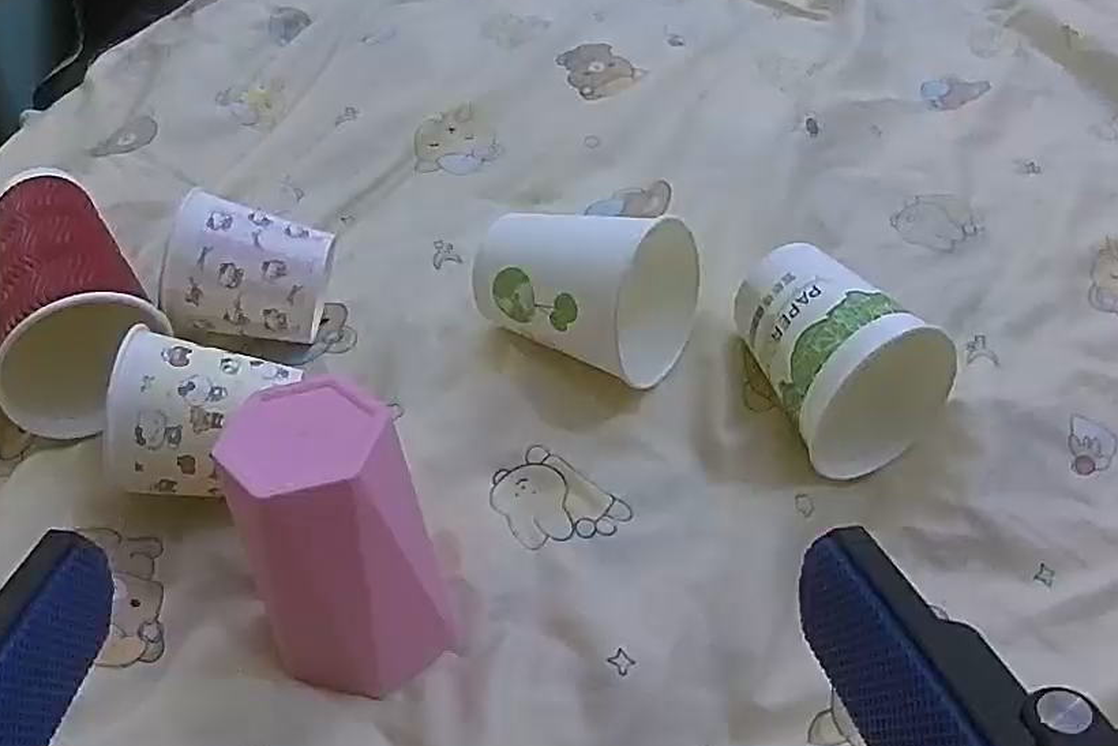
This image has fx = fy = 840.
> The pink hexagonal cup at [318, 484] less wide than 11 centimetres?
[A] Yes
[B] No
A
> Give an estimate of the distance between the paper cup at [855, 367] and the pink hexagonal cup at [318, 484].
[A] 30 centimetres
[B] 19 centimetres
B
> I'm trying to tell which is farther from the camera, the pink hexagonal cup at [318, 484] or the paper cup at [855, 367].
[A] the paper cup
[B] the pink hexagonal cup
A
